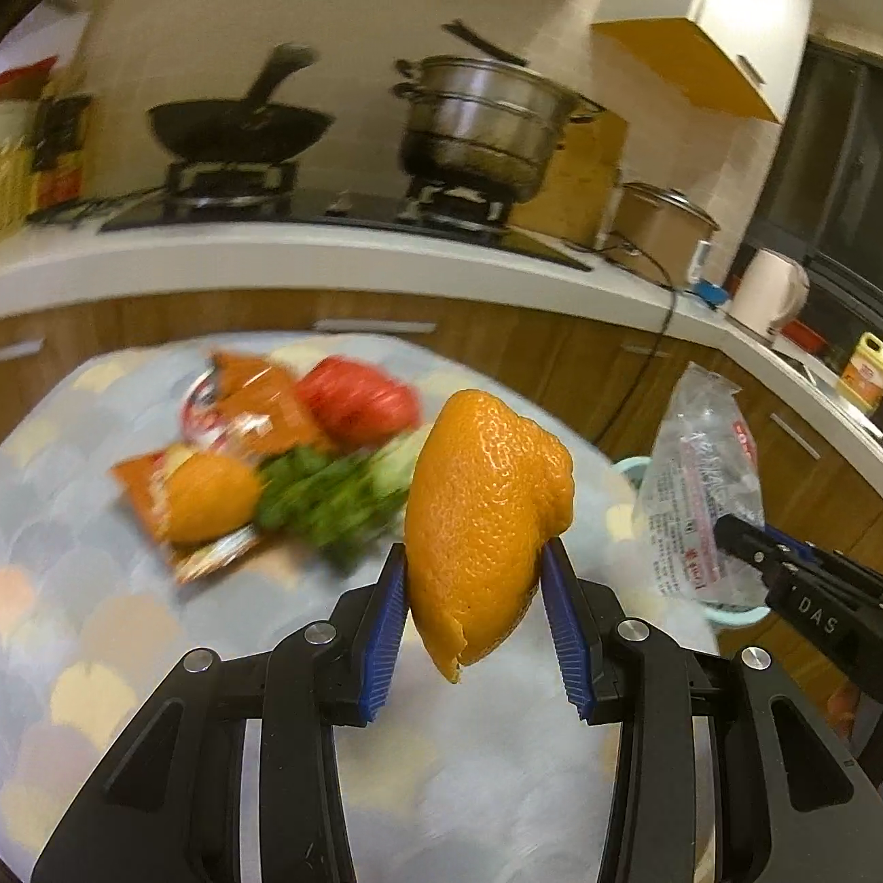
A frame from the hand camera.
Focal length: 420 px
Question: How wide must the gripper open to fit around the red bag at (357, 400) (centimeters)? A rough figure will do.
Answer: Probably around 6 cm.

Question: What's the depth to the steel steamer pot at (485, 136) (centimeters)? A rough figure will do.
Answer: Somewhere near 53 cm.

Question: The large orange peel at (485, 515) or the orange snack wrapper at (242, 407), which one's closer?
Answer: The large orange peel, I think.

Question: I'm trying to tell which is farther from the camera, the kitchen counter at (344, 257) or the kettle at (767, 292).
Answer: It's the kettle.

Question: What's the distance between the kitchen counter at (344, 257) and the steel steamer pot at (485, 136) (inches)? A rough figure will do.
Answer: About 15 in, straight-line.

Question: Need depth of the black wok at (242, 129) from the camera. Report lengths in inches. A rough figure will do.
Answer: Somewhere near 14 in.

